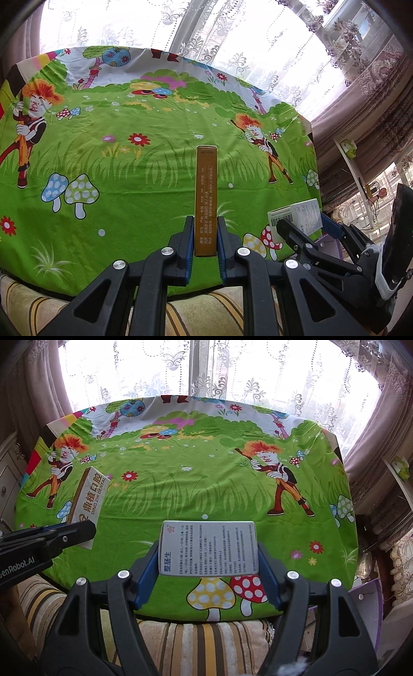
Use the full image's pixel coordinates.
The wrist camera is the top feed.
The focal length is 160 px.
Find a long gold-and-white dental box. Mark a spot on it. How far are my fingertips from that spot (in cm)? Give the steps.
Where the fingertips would meet: at (203, 220), depth ≈ 13.1 cm
Long gold-and-white dental box: at (206, 199), depth ≈ 10.6 cm
Forward = object depth − fingertip depth = 10.6 − 13.1 = -2.5 cm
Right of the fingertips ≈ 0.2 cm
Down from the fingertips ≈ -2.1 cm
Straight-line distance = √(forward² + right² + down²) = √((-2.5)² + 0.2² + (-2.1)²) = 3.3 cm
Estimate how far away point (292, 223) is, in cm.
13.9
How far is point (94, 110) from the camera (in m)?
0.259
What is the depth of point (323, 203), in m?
1.110
